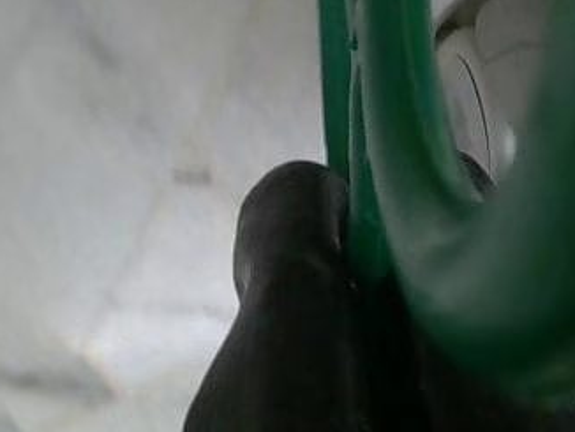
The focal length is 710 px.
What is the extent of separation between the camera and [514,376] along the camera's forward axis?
79 millimetres

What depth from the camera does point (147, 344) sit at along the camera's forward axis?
2.240ft

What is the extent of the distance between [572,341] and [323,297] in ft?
0.090

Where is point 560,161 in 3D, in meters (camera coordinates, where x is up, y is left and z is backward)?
(0.006, -0.029, -0.076)

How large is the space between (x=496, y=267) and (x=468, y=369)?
0.040 feet

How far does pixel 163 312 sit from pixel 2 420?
0.206 meters

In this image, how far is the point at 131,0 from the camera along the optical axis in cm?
58.3

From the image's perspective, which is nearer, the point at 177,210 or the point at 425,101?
the point at 425,101

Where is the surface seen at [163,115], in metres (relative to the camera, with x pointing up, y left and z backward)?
(0.087, 0.107, -0.611)

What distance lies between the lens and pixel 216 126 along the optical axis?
61.0cm

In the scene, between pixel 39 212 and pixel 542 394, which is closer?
pixel 542 394

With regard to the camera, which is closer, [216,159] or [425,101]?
[425,101]

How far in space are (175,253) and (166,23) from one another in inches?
7.99

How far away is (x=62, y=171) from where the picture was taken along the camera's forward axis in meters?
0.631

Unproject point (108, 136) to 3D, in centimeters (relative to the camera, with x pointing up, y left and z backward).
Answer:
(6.9, 15.6, -61.9)

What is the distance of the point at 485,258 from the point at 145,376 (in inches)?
25.60

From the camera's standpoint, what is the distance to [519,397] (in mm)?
77

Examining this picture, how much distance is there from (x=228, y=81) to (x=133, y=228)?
0.522ft

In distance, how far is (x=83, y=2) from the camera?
0.587 metres

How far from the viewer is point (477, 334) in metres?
0.081

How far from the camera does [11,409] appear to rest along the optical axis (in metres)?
0.710
